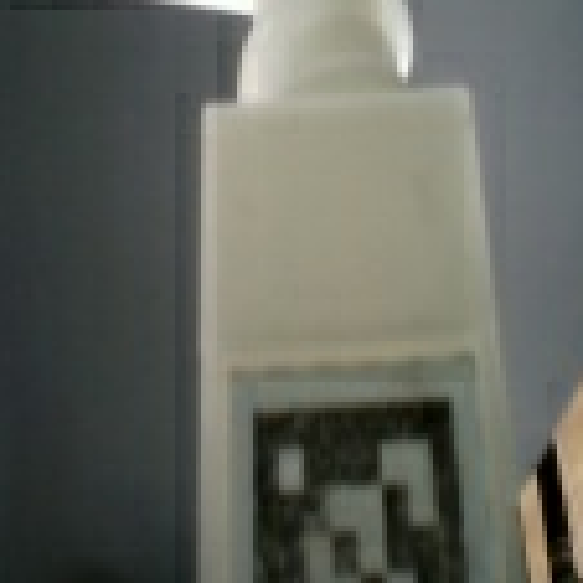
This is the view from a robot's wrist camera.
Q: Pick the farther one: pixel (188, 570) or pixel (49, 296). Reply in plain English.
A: Farther: pixel (188, 570)
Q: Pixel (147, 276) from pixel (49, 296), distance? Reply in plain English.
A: About 3.9 cm, straight-line.
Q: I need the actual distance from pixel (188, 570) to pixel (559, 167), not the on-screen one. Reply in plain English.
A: About 24.6 cm.
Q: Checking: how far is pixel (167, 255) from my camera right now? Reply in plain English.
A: Roughly 31.8 cm.
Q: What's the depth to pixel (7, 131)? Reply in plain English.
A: It's about 28.0 cm away.
